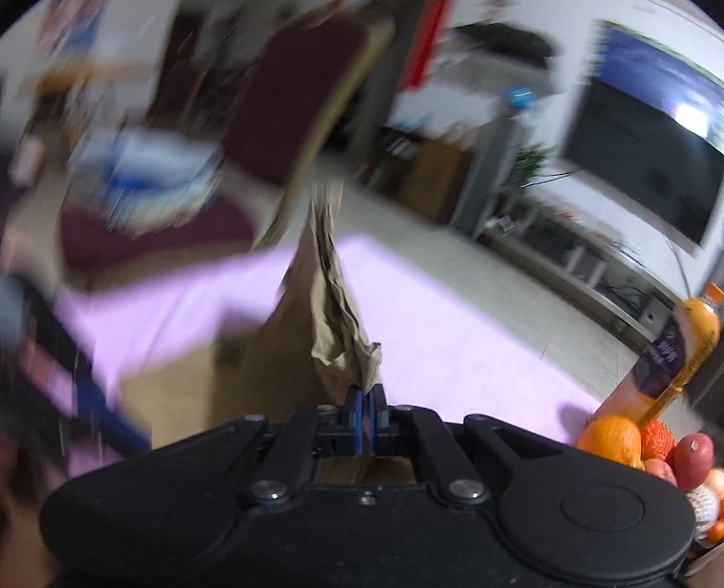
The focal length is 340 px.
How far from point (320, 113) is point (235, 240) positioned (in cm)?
26.8

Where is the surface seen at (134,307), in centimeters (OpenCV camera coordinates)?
(-31.7, -0.9, 37.5)

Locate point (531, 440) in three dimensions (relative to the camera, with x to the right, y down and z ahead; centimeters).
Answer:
(4.2, 3.3, 7.6)

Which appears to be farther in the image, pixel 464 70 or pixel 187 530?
pixel 464 70

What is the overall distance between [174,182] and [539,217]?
7.343ft

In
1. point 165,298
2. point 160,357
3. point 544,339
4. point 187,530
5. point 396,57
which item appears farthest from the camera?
point 396,57

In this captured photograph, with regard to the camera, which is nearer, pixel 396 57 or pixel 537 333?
pixel 537 333

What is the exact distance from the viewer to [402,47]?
2967 mm

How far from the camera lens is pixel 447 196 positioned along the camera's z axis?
2215 mm

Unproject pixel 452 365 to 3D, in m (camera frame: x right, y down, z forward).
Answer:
(0.123, 0.076, 0.484)

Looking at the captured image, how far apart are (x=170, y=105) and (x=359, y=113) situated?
2572mm

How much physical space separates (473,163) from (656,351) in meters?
2.14

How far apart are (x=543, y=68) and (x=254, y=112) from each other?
6.970 ft

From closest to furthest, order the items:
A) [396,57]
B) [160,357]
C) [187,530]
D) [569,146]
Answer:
[187,530], [160,357], [569,146], [396,57]

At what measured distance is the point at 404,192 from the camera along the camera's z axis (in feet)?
7.79

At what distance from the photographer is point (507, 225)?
216.8 centimetres

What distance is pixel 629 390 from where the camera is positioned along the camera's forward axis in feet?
1.23

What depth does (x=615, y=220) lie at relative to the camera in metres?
1.75

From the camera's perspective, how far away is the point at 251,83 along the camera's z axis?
2.068ft

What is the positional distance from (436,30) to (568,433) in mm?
3119

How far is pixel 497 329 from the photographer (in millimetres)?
609

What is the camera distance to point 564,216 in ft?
6.03

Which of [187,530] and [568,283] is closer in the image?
[187,530]
